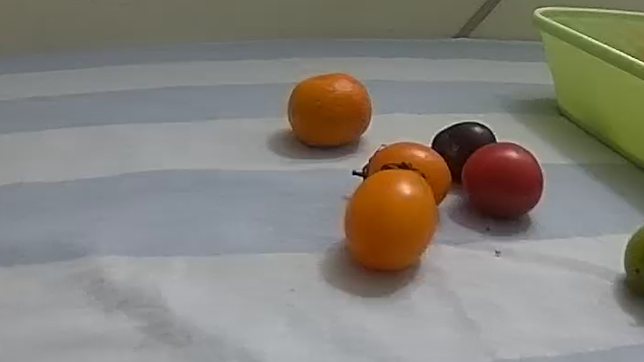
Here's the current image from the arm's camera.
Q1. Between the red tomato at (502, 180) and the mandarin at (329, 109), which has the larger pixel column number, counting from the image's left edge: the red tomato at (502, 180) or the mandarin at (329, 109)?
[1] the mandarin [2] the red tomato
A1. [2]

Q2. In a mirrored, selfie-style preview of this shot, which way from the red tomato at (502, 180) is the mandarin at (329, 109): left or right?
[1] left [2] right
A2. [2]

